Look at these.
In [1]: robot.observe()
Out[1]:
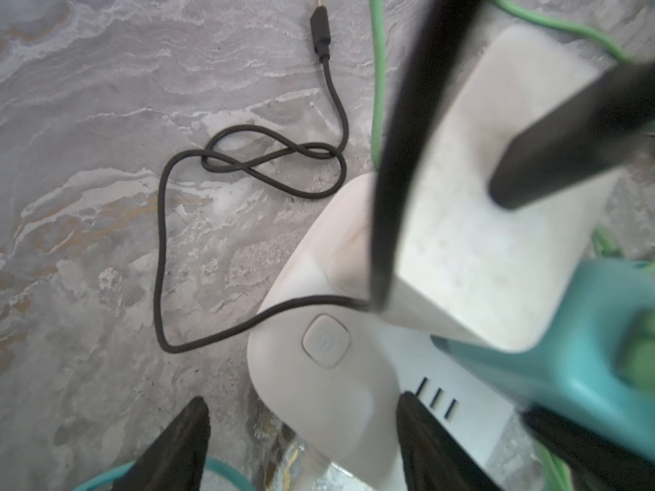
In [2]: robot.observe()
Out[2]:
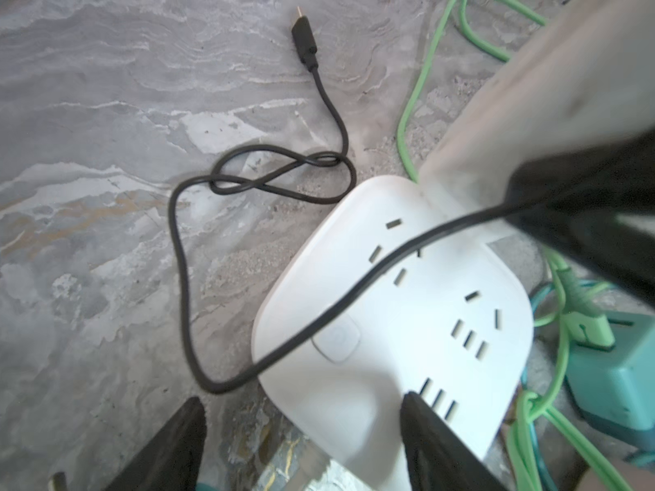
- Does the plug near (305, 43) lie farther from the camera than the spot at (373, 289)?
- Yes.
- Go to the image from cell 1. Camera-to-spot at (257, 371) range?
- It's roughly 0.092 m from the lens.
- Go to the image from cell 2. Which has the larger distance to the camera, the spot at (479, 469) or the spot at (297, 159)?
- The spot at (297, 159).
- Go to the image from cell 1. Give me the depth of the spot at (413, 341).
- It's 0.103 m away.
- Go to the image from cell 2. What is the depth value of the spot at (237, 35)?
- Approximately 0.138 m.
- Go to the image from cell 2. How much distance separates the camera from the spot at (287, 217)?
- About 0.130 m.
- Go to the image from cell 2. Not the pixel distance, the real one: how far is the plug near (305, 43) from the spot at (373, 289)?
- I get 0.121 m.
